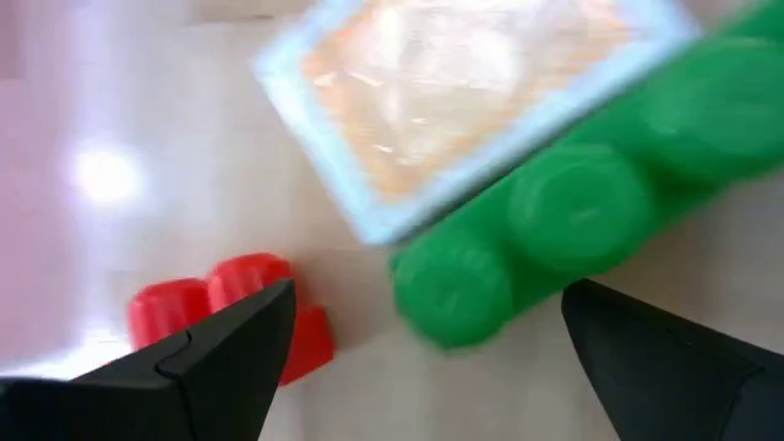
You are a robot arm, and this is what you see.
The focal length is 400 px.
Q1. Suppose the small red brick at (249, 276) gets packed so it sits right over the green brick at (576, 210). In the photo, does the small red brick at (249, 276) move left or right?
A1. right

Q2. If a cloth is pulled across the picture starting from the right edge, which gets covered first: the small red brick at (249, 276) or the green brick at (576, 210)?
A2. the green brick

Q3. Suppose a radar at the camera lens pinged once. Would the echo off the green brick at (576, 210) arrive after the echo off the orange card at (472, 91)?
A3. no

